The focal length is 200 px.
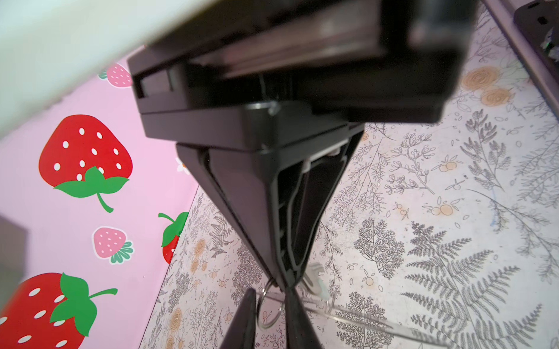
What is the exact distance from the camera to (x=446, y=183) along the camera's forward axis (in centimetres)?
25.9

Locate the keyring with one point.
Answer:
[267, 313]

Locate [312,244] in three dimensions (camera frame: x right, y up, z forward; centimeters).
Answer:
(1.6, -3.3, 9.7)

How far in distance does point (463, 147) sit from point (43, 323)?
0.77 metres

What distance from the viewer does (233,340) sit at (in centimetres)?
6.1

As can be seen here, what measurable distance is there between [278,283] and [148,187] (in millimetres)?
598

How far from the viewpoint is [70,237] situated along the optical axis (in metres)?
0.41

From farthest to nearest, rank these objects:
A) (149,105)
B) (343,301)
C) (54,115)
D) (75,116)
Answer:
(75,116), (54,115), (343,301), (149,105)

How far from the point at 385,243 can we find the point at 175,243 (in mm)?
569

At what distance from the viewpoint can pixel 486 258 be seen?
20.8 centimetres

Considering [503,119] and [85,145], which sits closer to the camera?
[503,119]

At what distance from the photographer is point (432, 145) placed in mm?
291

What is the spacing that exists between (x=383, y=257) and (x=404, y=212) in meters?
0.06

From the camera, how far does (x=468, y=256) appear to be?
0.707 feet

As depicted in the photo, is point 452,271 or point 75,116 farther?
point 75,116

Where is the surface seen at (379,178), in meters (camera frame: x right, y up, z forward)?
(0.152, -0.007, 0.311)

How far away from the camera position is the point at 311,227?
3.69 inches

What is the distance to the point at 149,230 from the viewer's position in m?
0.54
